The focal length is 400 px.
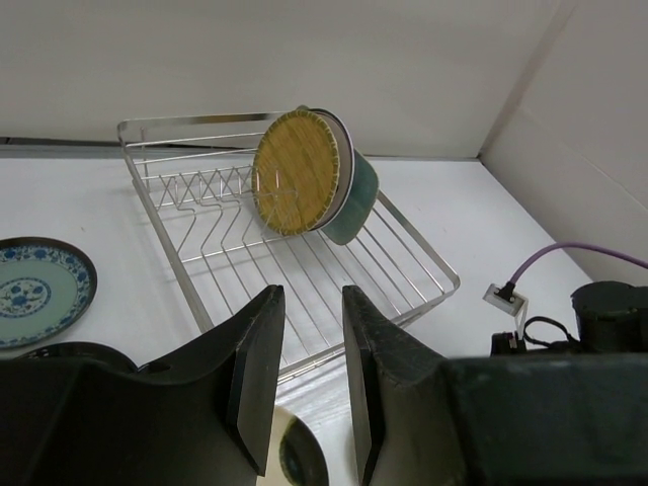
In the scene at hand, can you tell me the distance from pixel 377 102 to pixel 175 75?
15.07 inches

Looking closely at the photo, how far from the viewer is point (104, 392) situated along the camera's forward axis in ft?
0.119

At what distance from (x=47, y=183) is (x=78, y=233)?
0.107 m

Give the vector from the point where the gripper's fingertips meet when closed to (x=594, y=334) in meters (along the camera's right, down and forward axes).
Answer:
(0.268, 0.068, 0.234)

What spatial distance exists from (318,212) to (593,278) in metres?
0.653

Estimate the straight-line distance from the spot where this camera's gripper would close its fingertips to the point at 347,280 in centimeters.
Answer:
44.3

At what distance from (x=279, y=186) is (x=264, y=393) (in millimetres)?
504

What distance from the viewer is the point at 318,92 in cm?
72.4

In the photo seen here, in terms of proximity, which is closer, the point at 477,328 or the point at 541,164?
the point at 477,328

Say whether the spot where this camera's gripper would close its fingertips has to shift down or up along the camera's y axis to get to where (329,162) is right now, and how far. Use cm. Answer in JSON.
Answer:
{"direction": "up", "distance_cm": 12.9}

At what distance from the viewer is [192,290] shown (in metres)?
0.434

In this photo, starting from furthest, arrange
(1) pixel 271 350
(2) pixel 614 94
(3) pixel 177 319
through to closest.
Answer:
(2) pixel 614 94 > (3) pixel 177 319 > (1) pixel 271 350

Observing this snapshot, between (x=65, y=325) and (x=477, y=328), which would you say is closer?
(x=65, y=325)

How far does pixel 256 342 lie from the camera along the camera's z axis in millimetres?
92

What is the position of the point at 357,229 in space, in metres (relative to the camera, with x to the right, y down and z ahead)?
(0.043, -0.027, 0.555)

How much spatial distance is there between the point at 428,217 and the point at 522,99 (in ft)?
1.396

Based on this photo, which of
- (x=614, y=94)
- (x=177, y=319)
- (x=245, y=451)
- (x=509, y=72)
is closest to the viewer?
(x=245, y=451)

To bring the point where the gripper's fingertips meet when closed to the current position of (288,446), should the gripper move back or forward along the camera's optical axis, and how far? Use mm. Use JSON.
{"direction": "forward", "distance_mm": 253}

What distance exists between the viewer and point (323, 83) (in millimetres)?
714

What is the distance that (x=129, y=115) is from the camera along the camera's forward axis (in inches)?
24.53

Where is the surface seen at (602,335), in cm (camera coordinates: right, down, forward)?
(26.7, 8.4, 38.0)

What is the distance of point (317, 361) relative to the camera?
47.4cm

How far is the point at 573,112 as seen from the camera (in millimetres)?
826

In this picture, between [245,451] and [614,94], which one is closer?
[245,451]

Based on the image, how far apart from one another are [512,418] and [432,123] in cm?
93.8

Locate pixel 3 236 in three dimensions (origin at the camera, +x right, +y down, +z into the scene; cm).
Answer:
(-39.1, -1.5, 47.4)

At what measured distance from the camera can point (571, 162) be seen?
2.764ft
